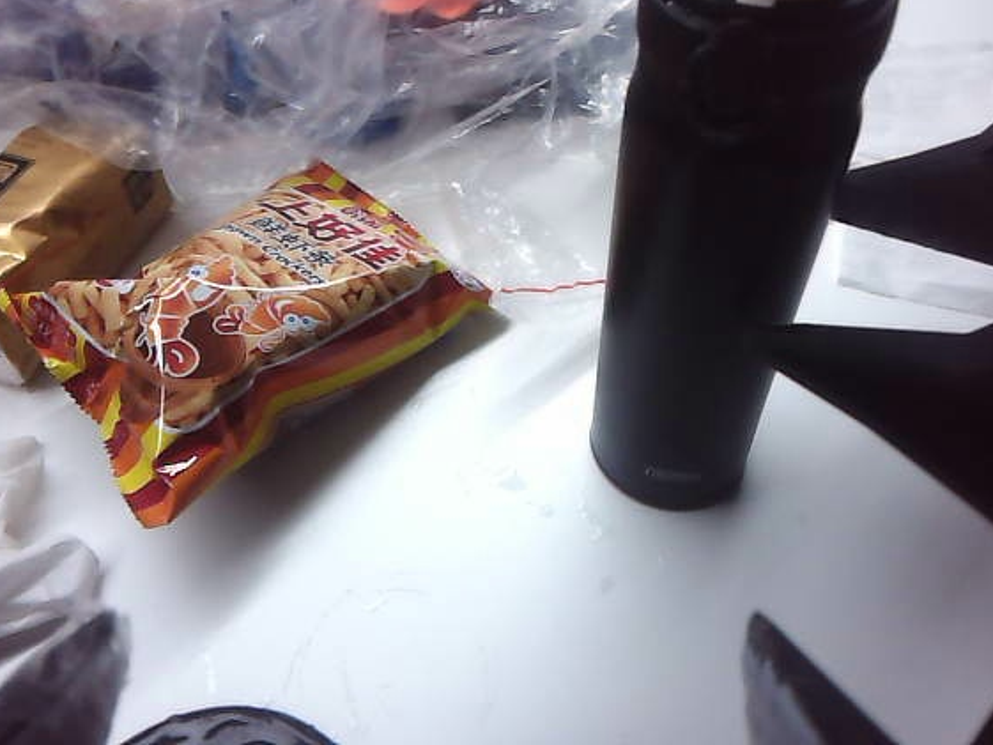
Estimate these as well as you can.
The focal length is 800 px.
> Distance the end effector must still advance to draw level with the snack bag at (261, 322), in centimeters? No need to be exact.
20 centimeters
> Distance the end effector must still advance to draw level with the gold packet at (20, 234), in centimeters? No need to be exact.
27 centimeters
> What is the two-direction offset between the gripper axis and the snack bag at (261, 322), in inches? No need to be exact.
3 inches to the left, then 3 inches down
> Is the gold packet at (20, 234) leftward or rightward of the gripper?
left
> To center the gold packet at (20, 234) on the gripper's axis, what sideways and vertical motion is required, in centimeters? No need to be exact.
21 centimeters to the left, then 6 centimeters down
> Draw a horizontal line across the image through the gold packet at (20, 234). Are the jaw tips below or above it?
below
